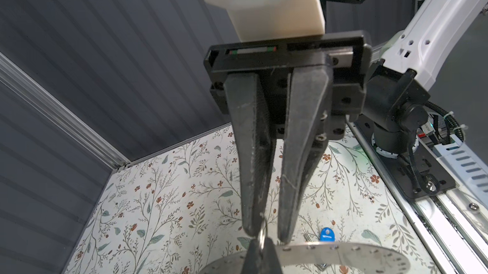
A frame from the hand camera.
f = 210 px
1. How far should the hand move laterally to line up with the blue tag at 326,232?
A: right 4.1 in B: left 4.1 in
A
2. Robot, how far forward along the approach axis is the blue tag at 326,232 from your fingertips?
A: 13.9 in B: 6.4 in
B
